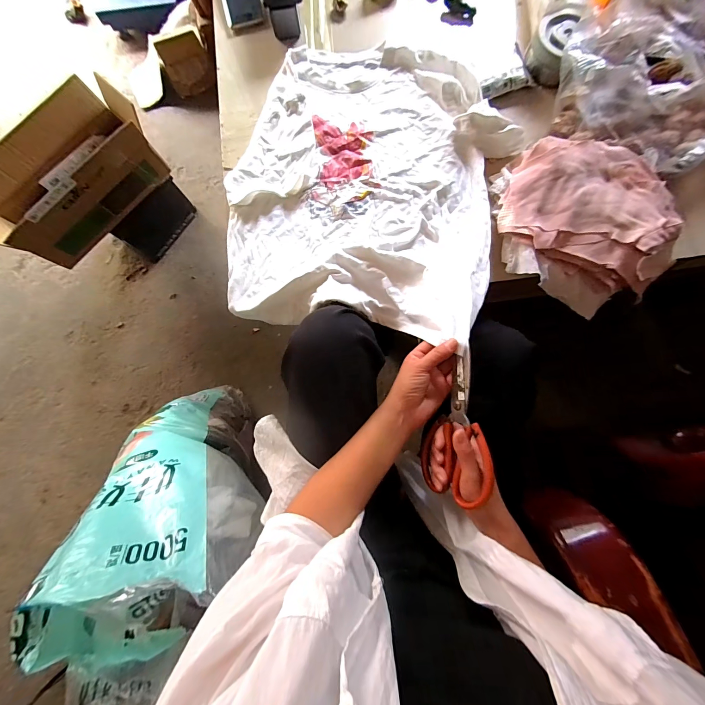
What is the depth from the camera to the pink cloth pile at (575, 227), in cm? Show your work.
Opposite edges: (497, 227), (682, 227)
Actual span parallel to the image plane ~ 29.8 cm
Apparent span = 682 - 497 = 185 px
Focal length ~ 310 px
Depth = focal length * actual span / apparent span = 310 * 29.8 / 185 = 49.9 cm
